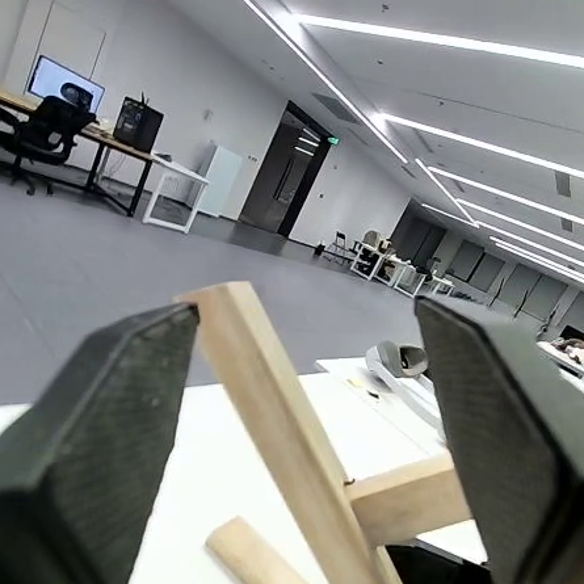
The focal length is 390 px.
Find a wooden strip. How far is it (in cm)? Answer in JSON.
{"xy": [255, 369], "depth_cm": 15.0}
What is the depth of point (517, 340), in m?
0.07
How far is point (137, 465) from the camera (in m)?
0.07
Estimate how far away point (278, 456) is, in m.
0.16
